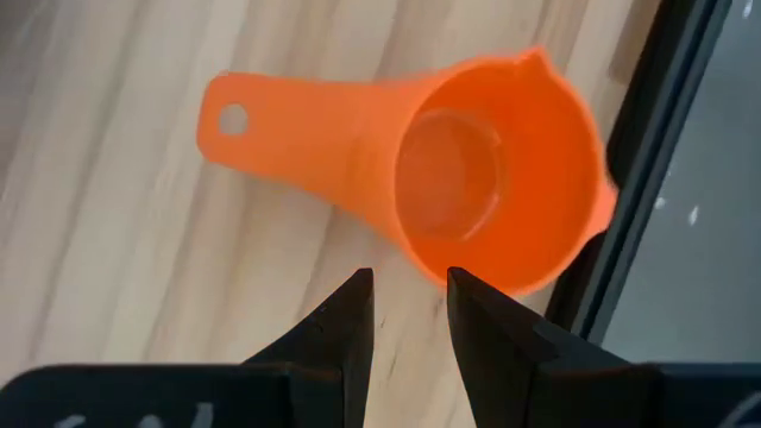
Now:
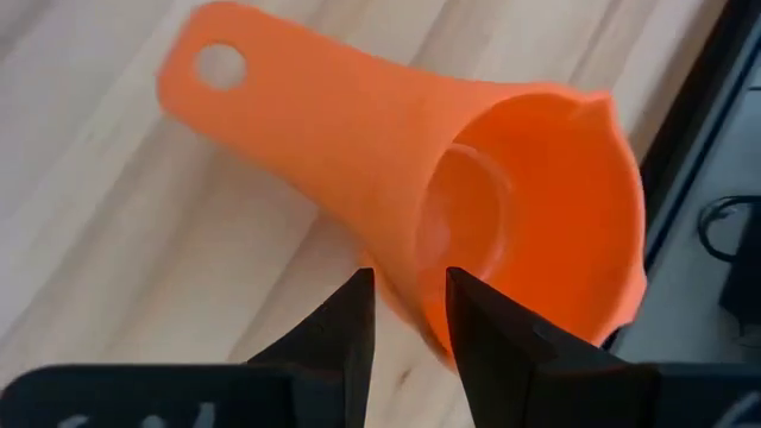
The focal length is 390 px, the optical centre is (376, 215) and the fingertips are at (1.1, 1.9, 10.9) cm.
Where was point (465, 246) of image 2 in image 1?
[466, 197]
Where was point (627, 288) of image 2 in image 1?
[596, 198]
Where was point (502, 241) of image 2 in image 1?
[499, 185]
